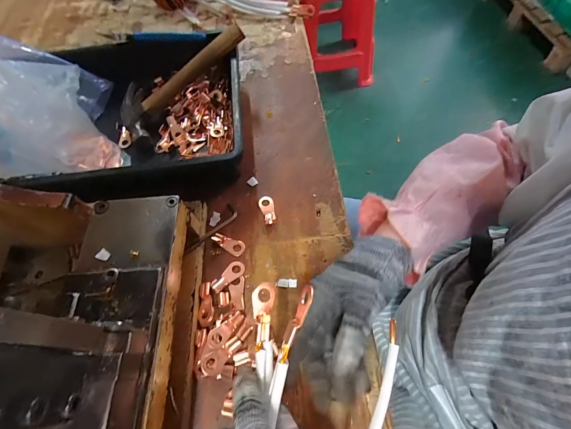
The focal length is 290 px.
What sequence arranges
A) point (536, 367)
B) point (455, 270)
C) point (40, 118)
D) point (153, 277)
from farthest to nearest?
point (40, 118)
point (455, 270)
point (153, 277)
point (536, 367)

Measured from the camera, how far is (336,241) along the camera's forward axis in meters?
0.347

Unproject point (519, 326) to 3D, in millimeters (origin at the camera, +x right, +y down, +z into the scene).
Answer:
(170, 81, 213)

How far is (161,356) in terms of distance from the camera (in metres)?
0.234

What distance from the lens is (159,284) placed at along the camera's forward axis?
24.5cm

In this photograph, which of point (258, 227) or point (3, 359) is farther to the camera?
point (258, 227)

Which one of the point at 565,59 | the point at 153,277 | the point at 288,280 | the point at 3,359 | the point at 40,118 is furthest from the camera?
the point at 565,59

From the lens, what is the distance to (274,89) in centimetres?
46.8

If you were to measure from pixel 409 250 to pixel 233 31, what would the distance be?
36.2 centimetres

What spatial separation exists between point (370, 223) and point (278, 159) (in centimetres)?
15.9

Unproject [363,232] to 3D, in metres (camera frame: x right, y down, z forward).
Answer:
(0.091, 0.021, 0.341)

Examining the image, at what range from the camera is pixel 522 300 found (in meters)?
0.212

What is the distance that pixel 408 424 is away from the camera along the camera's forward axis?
36.0cm

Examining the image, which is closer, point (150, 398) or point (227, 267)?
point (150, 398)

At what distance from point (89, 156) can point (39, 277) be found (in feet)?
0.550

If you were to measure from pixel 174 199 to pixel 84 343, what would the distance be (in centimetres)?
15.5

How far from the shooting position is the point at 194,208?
0.363 metres

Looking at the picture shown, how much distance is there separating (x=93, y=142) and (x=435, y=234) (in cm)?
45.4

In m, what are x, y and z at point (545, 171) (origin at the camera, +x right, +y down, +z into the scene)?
(0.212, -0.035, 0.239)

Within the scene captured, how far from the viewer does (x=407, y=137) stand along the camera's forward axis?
66.25 inches

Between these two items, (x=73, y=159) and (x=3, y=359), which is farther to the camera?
(x=73, y=159)

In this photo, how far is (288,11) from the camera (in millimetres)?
552

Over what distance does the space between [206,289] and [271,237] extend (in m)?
0.095
